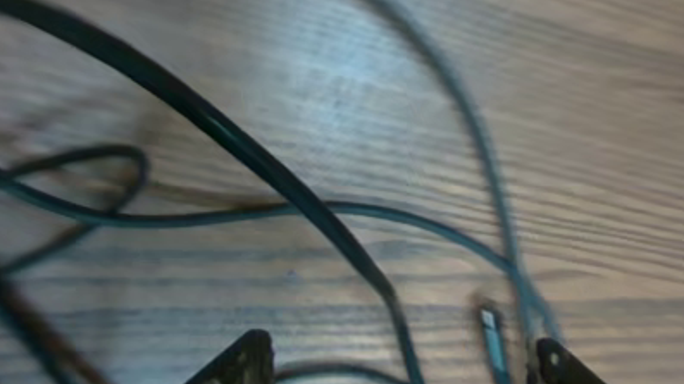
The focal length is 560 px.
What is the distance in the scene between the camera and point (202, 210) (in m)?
0.20

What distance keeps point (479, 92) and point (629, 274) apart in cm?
10.8

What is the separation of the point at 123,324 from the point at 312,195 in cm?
7.6

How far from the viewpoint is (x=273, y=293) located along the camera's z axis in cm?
20.5

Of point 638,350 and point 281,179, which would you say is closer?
point 281,179

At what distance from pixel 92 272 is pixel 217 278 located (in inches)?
1.54

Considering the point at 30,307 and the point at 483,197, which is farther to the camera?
the point at 483,197

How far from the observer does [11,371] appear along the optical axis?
195 mm

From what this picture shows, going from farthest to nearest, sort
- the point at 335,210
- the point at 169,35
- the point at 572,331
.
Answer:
the point at 572,331 > the point at 335,210 > the point at 169,35

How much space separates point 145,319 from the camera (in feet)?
0.65

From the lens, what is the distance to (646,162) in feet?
0.73

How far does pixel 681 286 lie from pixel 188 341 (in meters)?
0.21

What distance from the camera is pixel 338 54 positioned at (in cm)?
19.3

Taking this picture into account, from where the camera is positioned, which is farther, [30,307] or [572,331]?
[572,331]

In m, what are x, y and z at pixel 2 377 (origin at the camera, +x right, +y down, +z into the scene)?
(-0.108, 0.059, 0.195)

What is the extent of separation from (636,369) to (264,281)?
17.2cm

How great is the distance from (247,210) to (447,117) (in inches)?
3.10

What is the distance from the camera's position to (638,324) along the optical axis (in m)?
0.24

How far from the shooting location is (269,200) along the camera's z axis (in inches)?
7.81

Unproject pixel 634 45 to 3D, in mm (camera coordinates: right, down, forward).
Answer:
(118, -59, 212)

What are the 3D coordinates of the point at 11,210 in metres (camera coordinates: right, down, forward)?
(-0.101, 0.006, 0.185)

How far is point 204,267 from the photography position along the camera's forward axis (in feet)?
0.65

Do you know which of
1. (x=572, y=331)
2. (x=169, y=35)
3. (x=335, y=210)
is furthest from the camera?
(x=572, y=331)
